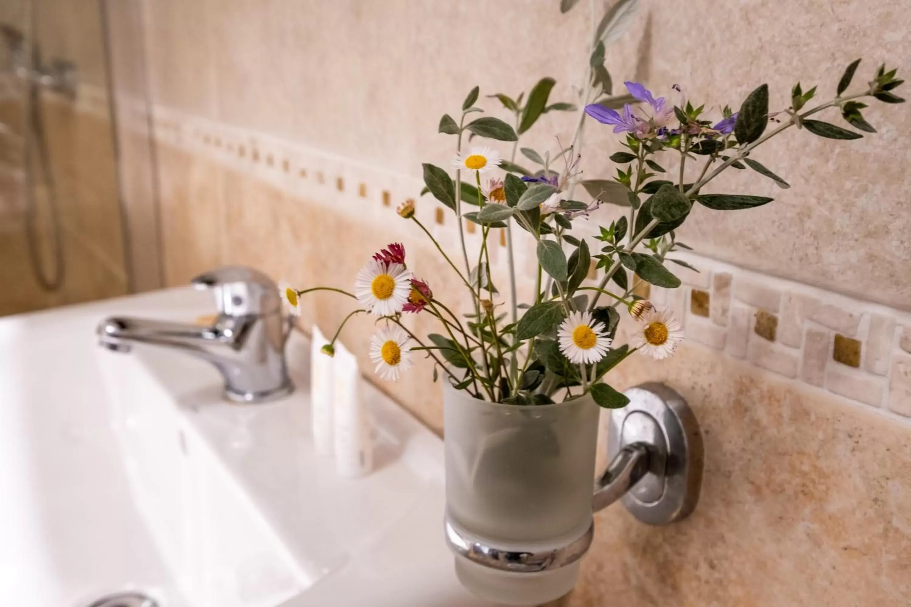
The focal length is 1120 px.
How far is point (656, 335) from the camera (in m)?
0.46
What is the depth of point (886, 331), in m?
0.47
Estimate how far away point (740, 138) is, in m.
0.44
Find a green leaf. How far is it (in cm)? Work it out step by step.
Pixel: (731, 201)
Endpoints: (696, 200), (773, 199)
Size in pixels = √((773 - 696)² + (200 - 199)²) = 77 px
Actual size ≈ 3.1 cm
Depth = focal length × actual size / size in pixels = 1120 × 3.1 / 77 = 45.1 cm
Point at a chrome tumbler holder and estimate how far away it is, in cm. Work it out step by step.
Pixel: (629, 479)
Endpoints: (490, 567), (698, 423)
Size in pixels = √((698 - 490)² + (567 - 423)²) = 253 px
Actual size ≈ 12.3 cm
Depth = focal length × actual size / size in pixels = 1120 × 12.3 / 253 = 54.5 cm
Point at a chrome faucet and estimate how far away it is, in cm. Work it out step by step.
Pixel: (228, 337)
Endpoints: (100, 322), (286, 340)
Size in pixels = √((286 - 100)² + (340 - 322)²) = 187 px
Actual size ≈ 13.8 cm
Depth = focal length × actual size / size in pixels = 1120 × 13.8 / 187 = 82.7 cm
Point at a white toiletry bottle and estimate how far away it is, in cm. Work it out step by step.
Pixel: (351, 418)
Endpoints: (343, 346), (356, 476)
Size in pixels = √((356 - 343)² + (476 - 346)²) = 131 px
Actual size ≈ 8.2 cm
Depth = focal length × actual size / size in pixels = 1120 × 8.2 / 131 = 70.1 cm
